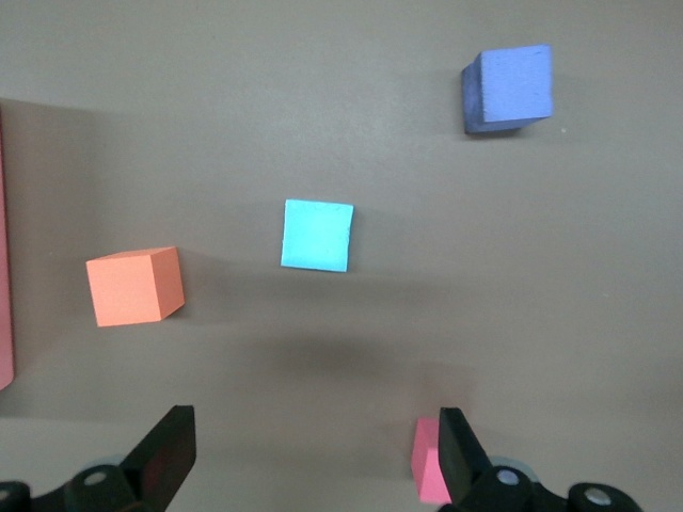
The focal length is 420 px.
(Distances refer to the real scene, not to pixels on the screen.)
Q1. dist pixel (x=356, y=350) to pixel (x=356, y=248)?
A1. ~11.1cm

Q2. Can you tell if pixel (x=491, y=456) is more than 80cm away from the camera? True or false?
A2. false

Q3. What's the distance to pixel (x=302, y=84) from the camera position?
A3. ~40.3cm

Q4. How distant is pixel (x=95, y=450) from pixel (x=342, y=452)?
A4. ~27.8cm

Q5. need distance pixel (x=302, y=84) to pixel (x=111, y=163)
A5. ~20.8cm

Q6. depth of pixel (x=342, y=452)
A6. ~46.5cm

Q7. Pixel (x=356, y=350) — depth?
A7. ~44.6cm

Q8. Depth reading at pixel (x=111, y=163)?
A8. ~41.4cm

